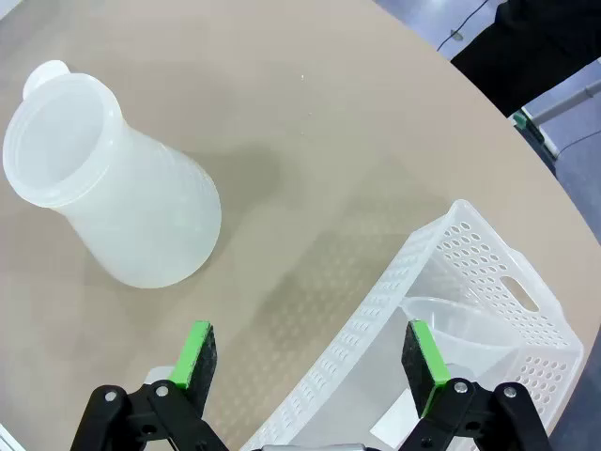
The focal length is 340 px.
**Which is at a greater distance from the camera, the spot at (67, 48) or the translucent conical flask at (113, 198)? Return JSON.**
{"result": "spot at (67, 48)"}

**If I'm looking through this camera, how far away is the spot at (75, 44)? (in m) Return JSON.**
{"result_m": 0.250}

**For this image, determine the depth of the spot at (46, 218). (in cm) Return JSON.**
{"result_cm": 23.0}

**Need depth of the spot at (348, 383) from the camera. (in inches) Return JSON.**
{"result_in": 10.2}

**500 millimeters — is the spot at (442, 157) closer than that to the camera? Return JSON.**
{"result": true}

